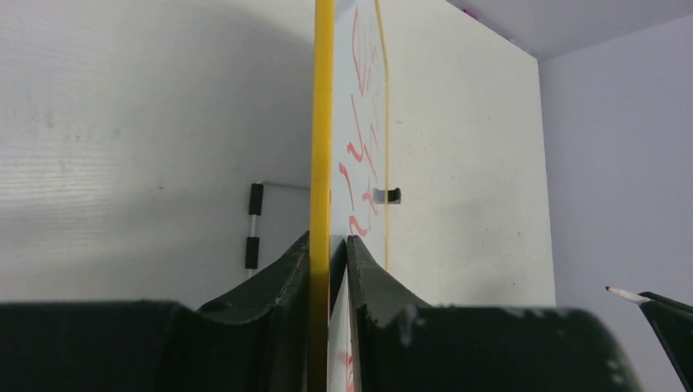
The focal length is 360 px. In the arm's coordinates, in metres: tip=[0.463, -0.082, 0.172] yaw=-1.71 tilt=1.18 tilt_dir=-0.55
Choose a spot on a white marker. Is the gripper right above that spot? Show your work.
White marker: pixel (631, 297)
Going straight down, the gripper lands at: (190, 240)
Offset right in the picture ≈ 0.326 m
Offset up in the picture ≈ -0.048 m
Picture right, in the arm's axes = (cos(yaw), sin(yaw)) = (cos(-1.71), sin(-1.71)) = (-0.139, -0.990)
Picture up, in the arm's axes = (-sin(yaw), cos(yaw)) = (0.990, -0.139)
Move = offset right × picture right + offset up × picture up = 0.326 × (-0.139, -0.990) + (-0.048) × (0.990, -0.139) = (-0.093, -0.316) m
Goal = tip + move = (0.463, -0.082) + (-0.093, -0.316) = (0.370, -0.398) m
Distance to move = √((-0.093)² + (-0.316)²) = 0.329 m
Lined up (within 0.02 m)? 0.329 ≥ 0.02, so no
